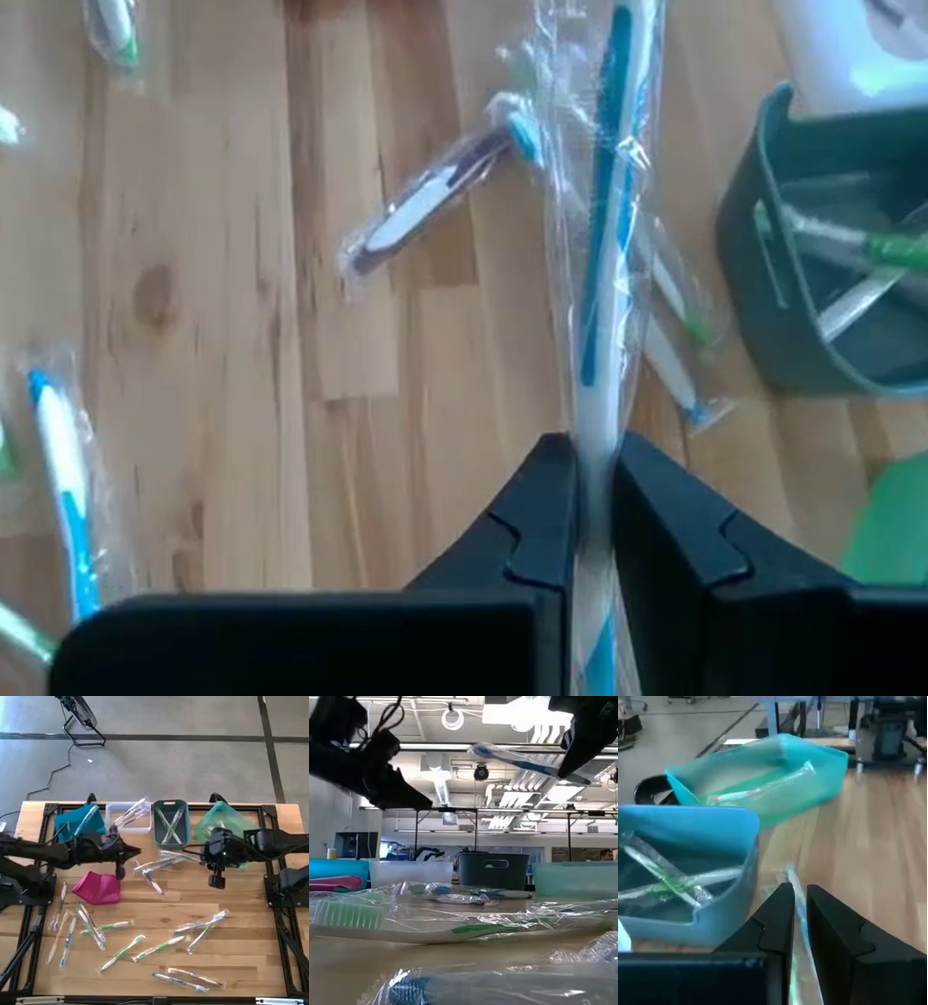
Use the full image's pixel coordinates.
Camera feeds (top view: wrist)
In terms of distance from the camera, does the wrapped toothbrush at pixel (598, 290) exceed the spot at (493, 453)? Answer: no
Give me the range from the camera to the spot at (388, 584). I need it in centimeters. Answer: 27.7 centimeters
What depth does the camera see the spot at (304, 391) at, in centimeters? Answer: 29.8 centimeters
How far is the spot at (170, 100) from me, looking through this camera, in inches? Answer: 13.2 inches
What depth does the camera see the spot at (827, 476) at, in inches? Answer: 11.3 inches
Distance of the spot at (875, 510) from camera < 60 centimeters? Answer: yes
